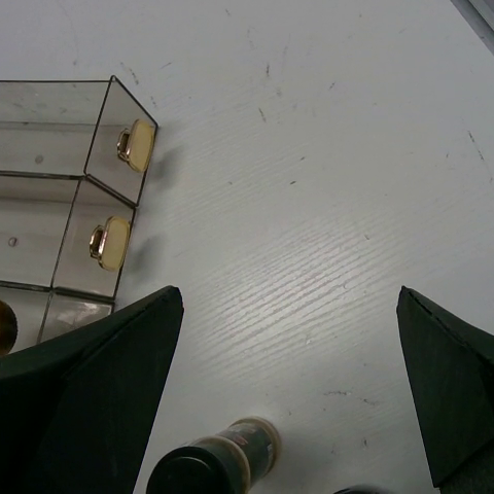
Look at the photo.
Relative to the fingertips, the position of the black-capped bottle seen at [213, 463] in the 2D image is lower.
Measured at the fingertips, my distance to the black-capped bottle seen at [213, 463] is 9 centimetres.
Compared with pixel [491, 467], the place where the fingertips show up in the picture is higher.
